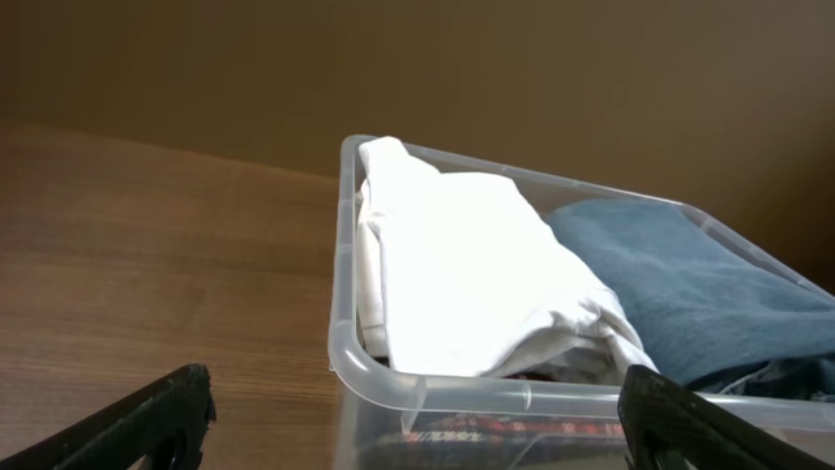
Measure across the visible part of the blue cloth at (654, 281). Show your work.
True span ≈ 20.2 cm
Edges: (549, 217), (781, 359)
Span in pixels = sqrt((781 - 549)^2 + (359 - 217)^2) = 272 px
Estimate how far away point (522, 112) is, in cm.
59.1
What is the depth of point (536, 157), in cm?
63.1
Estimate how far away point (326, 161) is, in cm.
59.5
